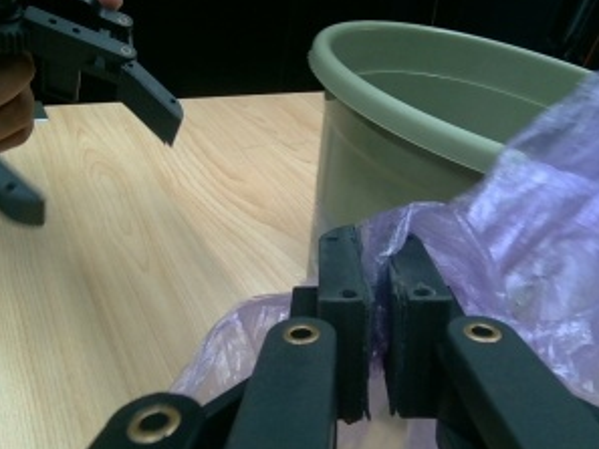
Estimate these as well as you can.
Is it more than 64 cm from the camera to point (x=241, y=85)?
Yes
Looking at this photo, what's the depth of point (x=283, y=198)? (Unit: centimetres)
45.9 cm
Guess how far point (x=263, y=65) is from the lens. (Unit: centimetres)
153.0 cm
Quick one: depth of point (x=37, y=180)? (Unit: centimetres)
42.1 cm
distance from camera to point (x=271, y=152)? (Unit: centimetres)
53.6 cm
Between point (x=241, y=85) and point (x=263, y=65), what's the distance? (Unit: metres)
0.104 m
